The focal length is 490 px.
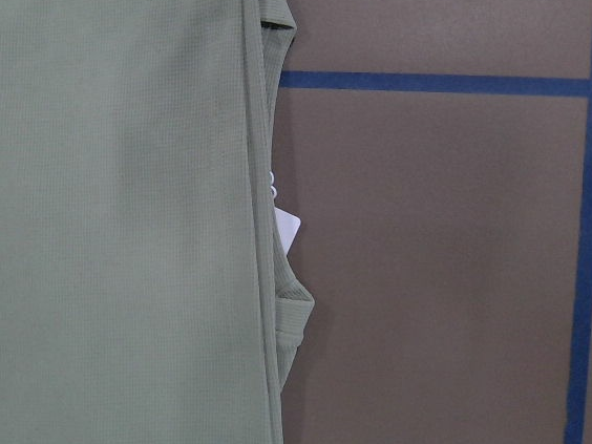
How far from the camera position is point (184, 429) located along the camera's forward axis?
0.283 meters

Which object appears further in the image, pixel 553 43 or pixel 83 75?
pixel 83 75

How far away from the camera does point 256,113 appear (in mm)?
274

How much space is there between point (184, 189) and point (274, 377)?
0.391ft

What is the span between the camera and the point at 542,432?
0.269m

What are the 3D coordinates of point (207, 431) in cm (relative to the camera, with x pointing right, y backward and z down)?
(-5.1, -28.2, 12.1)

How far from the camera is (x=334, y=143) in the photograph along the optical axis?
0.916ft

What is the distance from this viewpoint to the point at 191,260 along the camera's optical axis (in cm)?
28.2

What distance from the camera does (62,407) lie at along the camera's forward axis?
29.2 cm

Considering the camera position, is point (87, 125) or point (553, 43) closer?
point (553, 43)

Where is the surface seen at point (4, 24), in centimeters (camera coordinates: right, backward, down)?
(-18.1, -29.4, -12.3)

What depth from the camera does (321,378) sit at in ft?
0.921

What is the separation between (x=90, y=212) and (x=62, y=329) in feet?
0.239

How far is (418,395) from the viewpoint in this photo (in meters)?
0.275

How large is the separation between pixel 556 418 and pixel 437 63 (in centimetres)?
20.6

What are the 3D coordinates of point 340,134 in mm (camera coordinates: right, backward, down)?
(26, -279, -50)

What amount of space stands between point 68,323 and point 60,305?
0.012 meters

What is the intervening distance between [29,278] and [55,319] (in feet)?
0.096

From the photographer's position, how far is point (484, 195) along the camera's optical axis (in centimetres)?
27.2

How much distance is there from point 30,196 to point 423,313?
24.3cm
